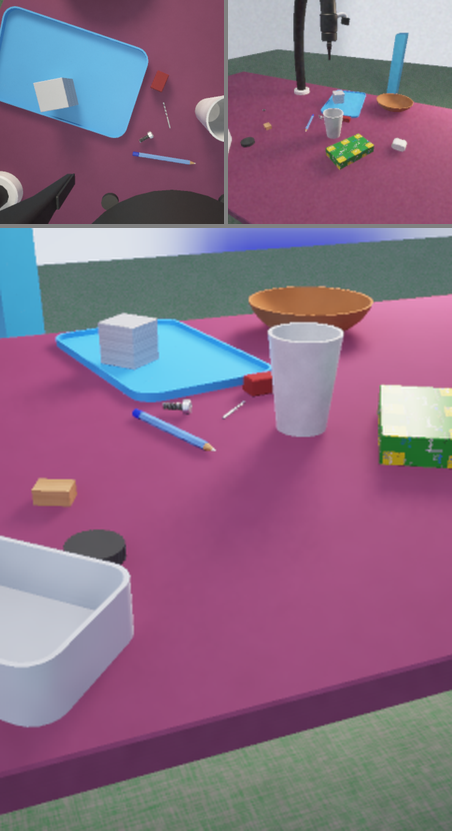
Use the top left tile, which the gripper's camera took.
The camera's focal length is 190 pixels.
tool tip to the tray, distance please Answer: approximately 12.8 inches
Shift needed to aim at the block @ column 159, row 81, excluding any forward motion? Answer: 1.4 inches to the right, 2.7 inches up
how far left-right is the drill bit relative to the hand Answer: 2.1 inches to the right
